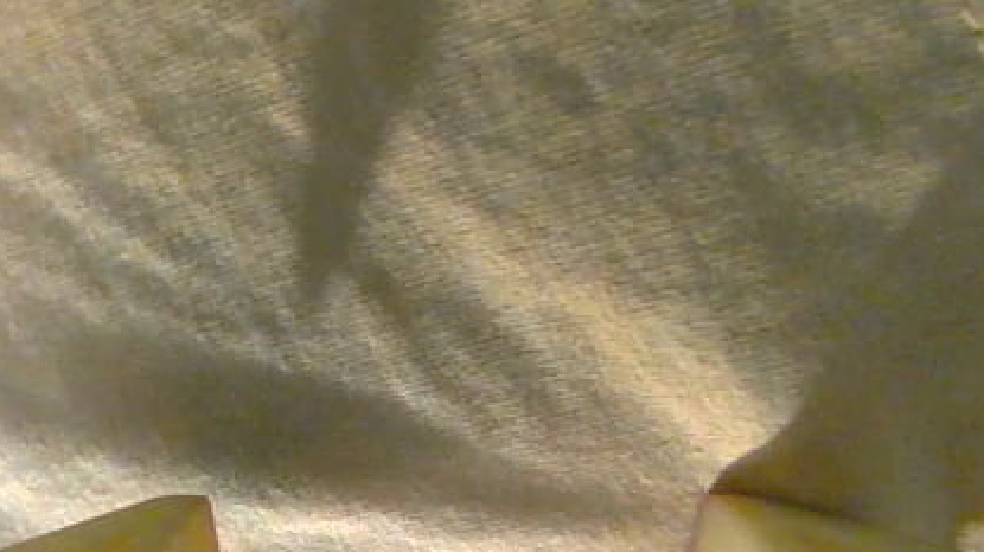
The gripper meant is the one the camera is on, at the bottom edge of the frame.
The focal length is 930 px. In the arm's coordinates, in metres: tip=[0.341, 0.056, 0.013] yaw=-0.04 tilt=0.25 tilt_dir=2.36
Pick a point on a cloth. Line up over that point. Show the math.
Cloth: at (439, 95)
Where the gripper would land: (464, 531)
Gap right in the image ≈ -0.002 m
Gap up in the image ≈ 0.045 m
Image right, in the arm's axes = (cos(yaw), sin(yaw)) = (cos(-0.04), sin(-0.04)) = (0.999, -0.040)
Image up, in the arm's axes = (-sin(yaw), cos(yaw)) = (0.040, 0.999)
Move = gap right * image right + gap up * image up = -0.002 * (0.999, -0.040) + 0.045 * (0.040, 0.999) = (0.000, 0.045) m
Goal = tip + move = (0.341, 0.056) + (0.000, 0.045) = (0.341, 0.101) m
Length of the move = sqrt(0.000^2 + 0.045^2) = 0.045 m
Lined up before the move (within 0.02 m)? 0.045 >= 0.02, so no
